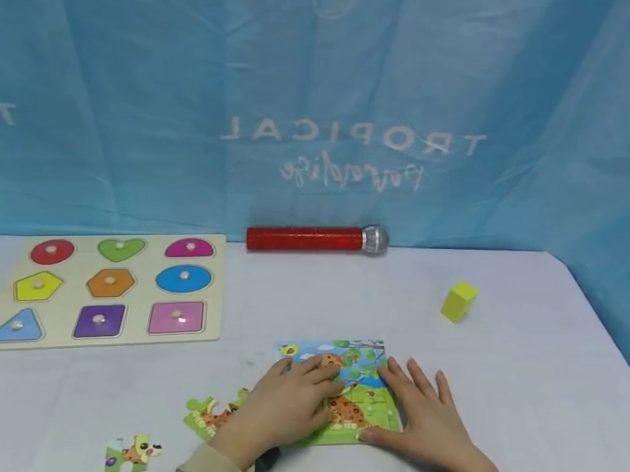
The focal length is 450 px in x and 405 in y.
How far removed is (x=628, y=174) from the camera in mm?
620

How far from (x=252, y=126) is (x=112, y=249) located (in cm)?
30.5

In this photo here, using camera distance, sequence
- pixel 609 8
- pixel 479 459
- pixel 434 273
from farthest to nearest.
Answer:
pixel 434 273 → pixel 609 8 → pixel 479 459

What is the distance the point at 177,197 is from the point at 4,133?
0.232 meters

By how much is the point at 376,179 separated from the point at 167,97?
31.7 centimetres

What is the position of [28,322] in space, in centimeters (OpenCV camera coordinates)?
(-36.7, 12.4, 58.1)

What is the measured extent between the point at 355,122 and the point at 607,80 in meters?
0.326

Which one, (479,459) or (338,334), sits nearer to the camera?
(479,459)

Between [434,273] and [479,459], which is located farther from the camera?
[434,273]

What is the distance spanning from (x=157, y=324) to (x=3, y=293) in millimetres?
217

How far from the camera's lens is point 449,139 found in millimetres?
627

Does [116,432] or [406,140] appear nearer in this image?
[116,432]

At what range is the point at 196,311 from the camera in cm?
62.0

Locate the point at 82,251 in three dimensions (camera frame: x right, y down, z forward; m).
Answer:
(-0.350, 0.027, 0.686)

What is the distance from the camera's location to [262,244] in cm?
71.3

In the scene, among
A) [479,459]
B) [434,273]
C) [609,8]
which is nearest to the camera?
[479,459]

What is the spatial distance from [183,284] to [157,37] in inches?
13.92

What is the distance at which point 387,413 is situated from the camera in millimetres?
527

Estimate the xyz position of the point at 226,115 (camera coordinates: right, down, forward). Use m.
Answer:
(-0.115, -0.175, 0.597)

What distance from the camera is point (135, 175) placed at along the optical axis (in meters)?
0.663

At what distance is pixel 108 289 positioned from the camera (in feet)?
2.081

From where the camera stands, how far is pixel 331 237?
0.724 meters

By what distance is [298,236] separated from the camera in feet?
2.362
